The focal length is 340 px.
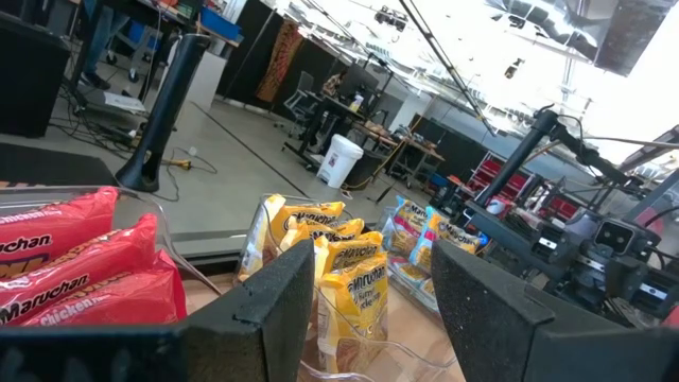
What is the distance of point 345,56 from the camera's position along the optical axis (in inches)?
212.58

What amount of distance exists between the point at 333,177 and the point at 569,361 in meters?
4.353

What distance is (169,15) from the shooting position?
3010 millimetres

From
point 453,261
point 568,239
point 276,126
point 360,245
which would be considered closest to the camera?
point 453,261

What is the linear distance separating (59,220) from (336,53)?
5.646 metres

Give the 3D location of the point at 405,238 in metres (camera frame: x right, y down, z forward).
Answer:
(0.121, 0.084, 0.660)

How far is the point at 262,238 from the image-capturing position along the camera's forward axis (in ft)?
1.252

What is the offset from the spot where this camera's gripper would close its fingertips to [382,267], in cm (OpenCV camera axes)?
(3.6, 6.6, 28.9)

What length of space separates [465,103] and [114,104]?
14.746ft

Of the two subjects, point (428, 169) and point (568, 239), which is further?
point (428, 169)

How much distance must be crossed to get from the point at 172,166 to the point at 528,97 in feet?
15.475

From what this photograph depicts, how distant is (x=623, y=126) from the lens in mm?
4421

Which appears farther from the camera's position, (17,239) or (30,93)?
(30,93)

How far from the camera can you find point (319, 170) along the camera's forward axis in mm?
4527

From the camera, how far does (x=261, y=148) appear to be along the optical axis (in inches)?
168.27

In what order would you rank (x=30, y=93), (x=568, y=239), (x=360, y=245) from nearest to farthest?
(x=360, y=245), (x=568, y=239), (x=30, y=93)

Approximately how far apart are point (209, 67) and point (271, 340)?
17.795ft

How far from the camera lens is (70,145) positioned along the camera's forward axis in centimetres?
243.8

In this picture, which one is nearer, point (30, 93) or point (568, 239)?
point (568, 239)

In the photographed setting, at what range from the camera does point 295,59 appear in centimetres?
549.3

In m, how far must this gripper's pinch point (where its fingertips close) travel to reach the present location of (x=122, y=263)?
0.161

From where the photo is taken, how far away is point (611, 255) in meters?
0.531

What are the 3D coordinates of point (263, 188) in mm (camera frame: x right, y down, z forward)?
(-753, -59, 3289)

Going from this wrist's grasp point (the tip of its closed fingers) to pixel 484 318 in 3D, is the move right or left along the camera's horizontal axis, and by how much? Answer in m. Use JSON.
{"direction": "right", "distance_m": 0.021}

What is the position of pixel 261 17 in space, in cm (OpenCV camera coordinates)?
(-115.8, -253.0, 488.5)

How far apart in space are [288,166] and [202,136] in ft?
3.343

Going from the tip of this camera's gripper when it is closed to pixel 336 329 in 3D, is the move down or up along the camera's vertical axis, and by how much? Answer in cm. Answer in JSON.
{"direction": "down", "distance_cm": 10.3}
